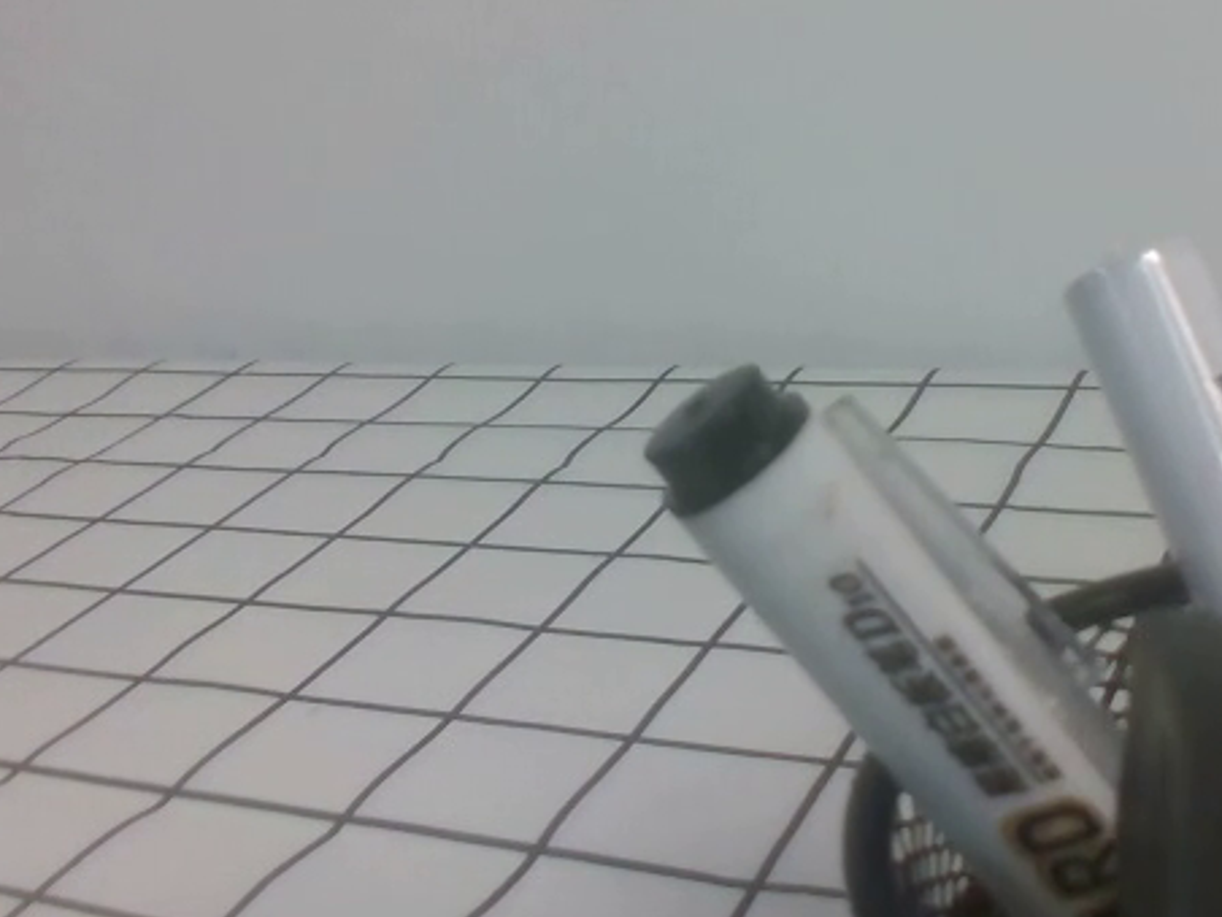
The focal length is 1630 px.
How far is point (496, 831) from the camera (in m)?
0.346
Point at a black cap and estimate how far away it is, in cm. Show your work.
Location: (728, 442)
Endpoints: (667, 491), (770, 388)
Size in pixels = √((770 − 667)² + (491 − 388)²) = 146 px
Real size ≈ 1.3 cm
Distance = focal length × real size / size in pixels = 1630 × 1.3 / 146 = 14.5 cm
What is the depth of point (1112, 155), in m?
0.499
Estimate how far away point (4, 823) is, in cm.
38.2
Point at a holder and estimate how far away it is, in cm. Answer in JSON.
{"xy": [963, 904], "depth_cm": 15.9}
